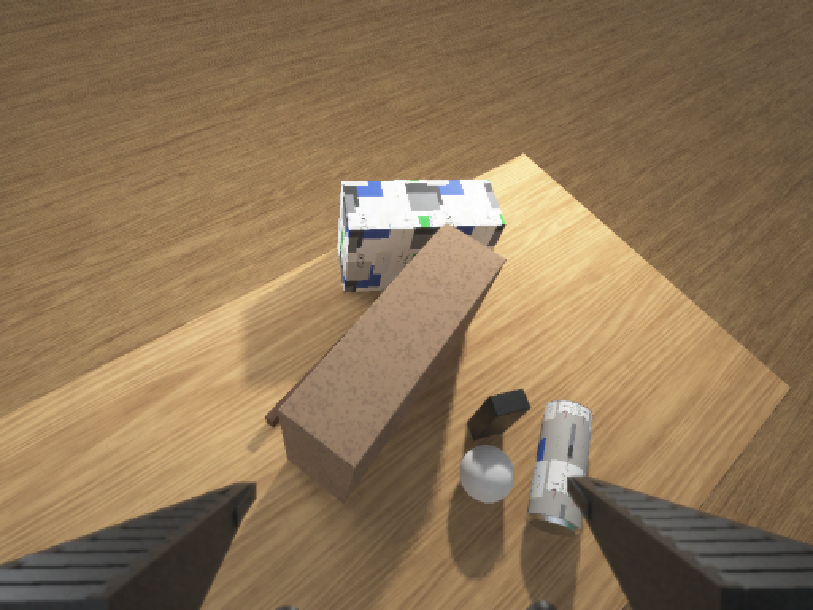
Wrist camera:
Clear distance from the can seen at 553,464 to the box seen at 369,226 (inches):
7.4
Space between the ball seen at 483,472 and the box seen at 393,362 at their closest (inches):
3.0
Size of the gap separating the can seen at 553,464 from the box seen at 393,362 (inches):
4.9
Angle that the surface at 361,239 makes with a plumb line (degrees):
0
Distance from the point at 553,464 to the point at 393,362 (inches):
8.6
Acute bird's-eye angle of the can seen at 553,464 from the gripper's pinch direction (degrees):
71
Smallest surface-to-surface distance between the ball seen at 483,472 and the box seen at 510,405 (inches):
0.5
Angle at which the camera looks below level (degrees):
57
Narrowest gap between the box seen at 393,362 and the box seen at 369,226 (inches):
0.7
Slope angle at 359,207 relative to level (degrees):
0
